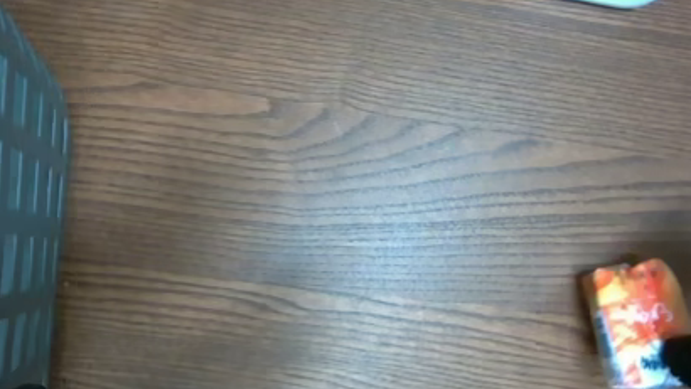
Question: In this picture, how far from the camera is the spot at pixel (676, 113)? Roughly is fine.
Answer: About 0.41 m from the camera.

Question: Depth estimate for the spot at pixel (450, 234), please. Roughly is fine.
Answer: The camera is 0.37 m from the spot at pixel (450, 234).

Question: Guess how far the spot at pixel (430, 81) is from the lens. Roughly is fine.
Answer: 0.38 m or so.

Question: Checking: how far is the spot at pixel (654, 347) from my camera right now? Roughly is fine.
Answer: I'd estimate 0.34 m.

